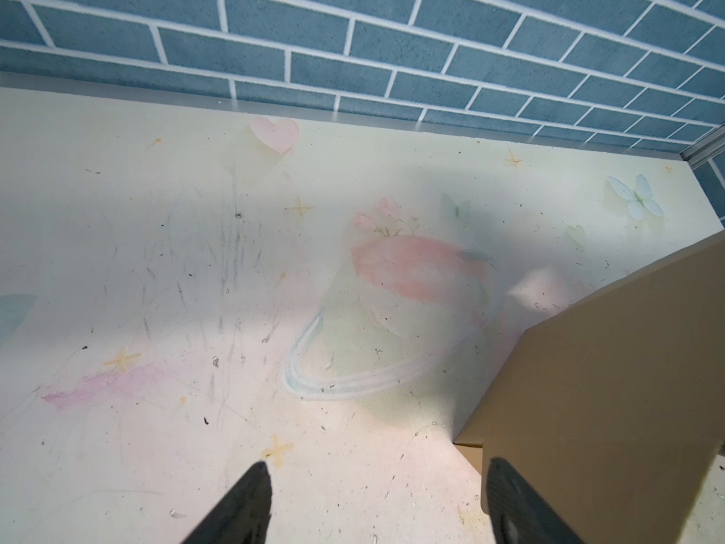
(1) what depth is point 170,316 at
Measure in cm.
Solution: The distance between the lens and point 170,316 is 26.4 cm.
(2) For this image, is point 130,468 less than 44 cm away from the camera?
Solution: yes
(3) Depth estimate for point 428,342, please. Measure in cm.
Solution: Point 428,342 sits 31.0 cm from the camera.
(4) How far does point 149,54 sit from point 130,468 in cm?
Solution: Measured point to point, point 130,468 and point 149,54 are 36.6 cm apart.
